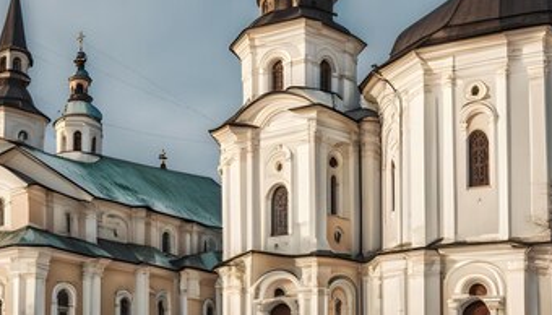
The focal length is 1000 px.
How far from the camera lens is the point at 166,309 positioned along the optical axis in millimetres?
50616

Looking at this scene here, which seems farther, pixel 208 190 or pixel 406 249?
pixel 208 190

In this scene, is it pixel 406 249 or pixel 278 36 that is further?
pixel 278 36

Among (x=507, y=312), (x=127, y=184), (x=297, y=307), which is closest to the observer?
(x=507, y=312)

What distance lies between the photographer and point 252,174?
1699 inches

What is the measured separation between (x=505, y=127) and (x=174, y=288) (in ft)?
73.3

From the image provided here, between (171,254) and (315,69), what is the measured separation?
15082 mm

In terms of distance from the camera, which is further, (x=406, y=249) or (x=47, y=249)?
(x=47, y=249)

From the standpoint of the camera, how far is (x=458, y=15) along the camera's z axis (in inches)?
1472

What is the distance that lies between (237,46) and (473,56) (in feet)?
44.2

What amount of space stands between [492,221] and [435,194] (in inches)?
97.4

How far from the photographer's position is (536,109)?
3495 centimetres

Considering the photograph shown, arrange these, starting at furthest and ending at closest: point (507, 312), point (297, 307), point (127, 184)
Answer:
point (127, 184) → point (297, 307) → point (507, 312)

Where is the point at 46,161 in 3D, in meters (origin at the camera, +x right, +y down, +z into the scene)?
(-10.92, 0.18, 48.46)

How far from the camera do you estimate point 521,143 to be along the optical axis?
35.0 metres

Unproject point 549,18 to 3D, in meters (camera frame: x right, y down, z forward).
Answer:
(9.83, -4.99, 35.42)

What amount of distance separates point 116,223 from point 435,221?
2006cm

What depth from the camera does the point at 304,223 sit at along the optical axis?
41183 millimetres

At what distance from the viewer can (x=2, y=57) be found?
185 ft

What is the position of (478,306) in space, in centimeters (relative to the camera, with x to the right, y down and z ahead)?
(715, 526, 3531)

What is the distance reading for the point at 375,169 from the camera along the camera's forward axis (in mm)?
42594

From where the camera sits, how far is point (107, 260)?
46.8 m

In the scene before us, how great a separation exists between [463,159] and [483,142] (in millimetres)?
960
